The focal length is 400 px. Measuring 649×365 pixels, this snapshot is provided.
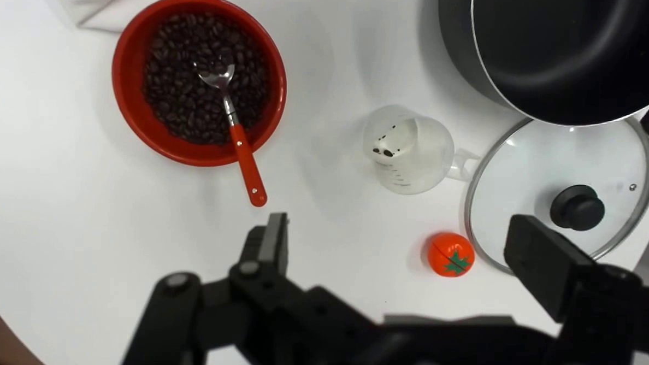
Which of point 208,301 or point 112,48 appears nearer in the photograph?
point 208,301

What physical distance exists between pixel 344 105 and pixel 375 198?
0.127 m

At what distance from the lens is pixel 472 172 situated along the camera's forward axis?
51.8 centimetres

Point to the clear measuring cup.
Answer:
(423, 168)

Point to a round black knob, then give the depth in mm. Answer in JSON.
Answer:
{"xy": [577, 209], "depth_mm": 498}

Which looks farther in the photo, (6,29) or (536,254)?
(6,29)

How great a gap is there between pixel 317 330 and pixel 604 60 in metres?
0.525

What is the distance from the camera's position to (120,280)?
524 mm

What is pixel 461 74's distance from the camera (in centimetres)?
42.9

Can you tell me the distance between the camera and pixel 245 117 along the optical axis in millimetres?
434

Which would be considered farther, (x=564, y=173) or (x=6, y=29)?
(x=564, y=173)

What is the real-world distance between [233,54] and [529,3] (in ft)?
1.075

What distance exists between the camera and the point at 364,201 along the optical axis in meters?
0.518

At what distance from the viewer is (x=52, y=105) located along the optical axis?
0.438 metres

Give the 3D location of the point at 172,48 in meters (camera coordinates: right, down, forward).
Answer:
(-0.153, -0.134, 0.401)

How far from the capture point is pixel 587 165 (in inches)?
20.99

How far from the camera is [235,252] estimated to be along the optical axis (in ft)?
1.727

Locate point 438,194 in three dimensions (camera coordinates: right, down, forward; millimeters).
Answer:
(149, 15, 525)

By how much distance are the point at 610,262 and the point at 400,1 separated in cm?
49.8
